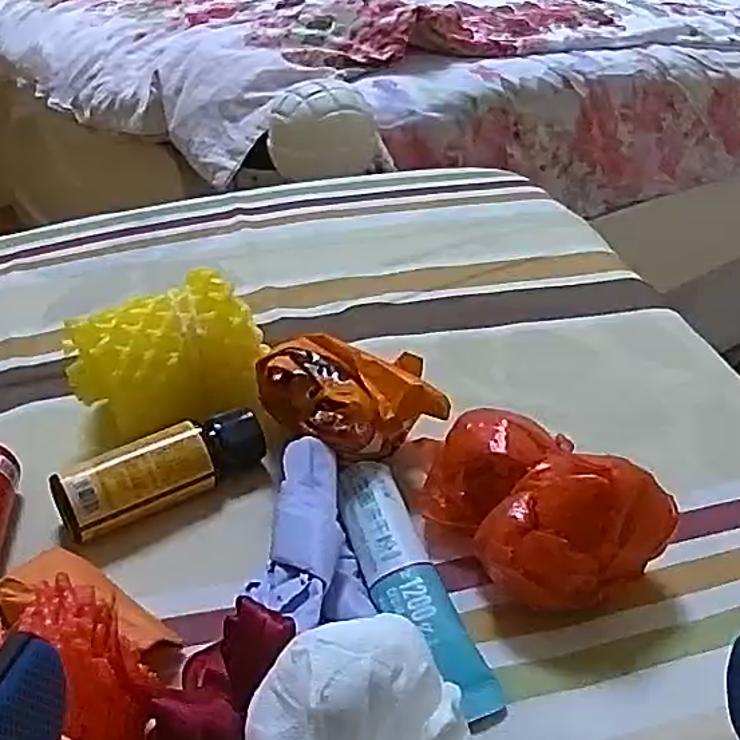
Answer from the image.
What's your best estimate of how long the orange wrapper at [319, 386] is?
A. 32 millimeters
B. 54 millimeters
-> B.
